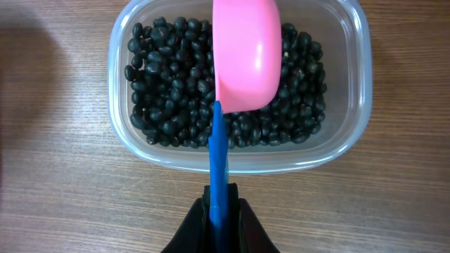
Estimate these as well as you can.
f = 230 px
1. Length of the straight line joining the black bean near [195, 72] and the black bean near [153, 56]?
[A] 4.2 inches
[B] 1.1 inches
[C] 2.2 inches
B
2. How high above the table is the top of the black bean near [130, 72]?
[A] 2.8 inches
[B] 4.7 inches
A
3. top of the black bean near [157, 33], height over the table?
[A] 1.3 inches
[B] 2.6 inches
B
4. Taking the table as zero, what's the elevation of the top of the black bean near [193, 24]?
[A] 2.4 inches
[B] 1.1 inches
A
